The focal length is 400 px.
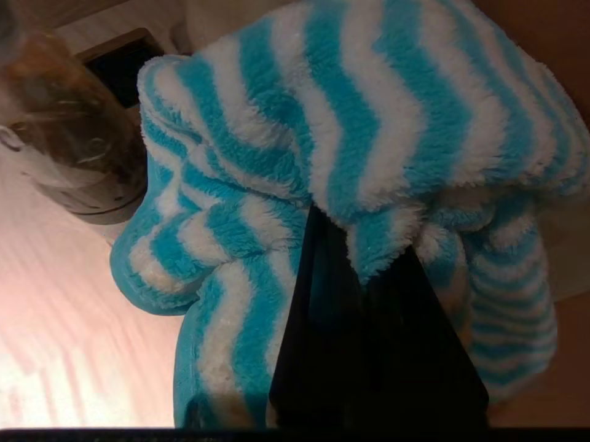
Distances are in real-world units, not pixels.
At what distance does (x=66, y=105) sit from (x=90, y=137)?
2.1 centimetres

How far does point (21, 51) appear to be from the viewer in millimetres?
176

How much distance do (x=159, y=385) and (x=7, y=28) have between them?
0.845ft

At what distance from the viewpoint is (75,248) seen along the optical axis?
367mm

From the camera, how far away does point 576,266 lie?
0.900ft

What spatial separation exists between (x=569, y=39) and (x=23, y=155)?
302 millimetres

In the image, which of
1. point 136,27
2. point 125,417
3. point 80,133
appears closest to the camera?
point 80,133

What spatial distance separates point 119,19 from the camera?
1.558 feet

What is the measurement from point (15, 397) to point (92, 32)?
1.253ft

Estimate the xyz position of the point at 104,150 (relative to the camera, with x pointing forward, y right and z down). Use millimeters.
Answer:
(230, -107, -40)

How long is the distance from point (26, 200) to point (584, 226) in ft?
1.54

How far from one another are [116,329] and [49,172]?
166 millimetres

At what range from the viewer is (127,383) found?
1.046 feet

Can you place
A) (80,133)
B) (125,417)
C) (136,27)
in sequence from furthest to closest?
(136,27), (125,417), (80,133)

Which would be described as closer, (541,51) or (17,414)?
(541,51)

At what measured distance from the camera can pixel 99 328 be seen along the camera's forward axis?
1.107 ft

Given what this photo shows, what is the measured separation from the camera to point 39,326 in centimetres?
33.9

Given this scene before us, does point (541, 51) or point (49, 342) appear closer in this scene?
point (541, 51)

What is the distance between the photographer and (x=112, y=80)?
0.42 metres

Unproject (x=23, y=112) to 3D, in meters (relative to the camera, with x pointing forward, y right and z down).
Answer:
(0.193, -0.127, -0.051)

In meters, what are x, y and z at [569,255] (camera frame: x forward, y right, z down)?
(0.273, 0.201, 0.025)

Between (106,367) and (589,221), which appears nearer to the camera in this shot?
(589,221)

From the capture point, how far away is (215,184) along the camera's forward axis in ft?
0.39
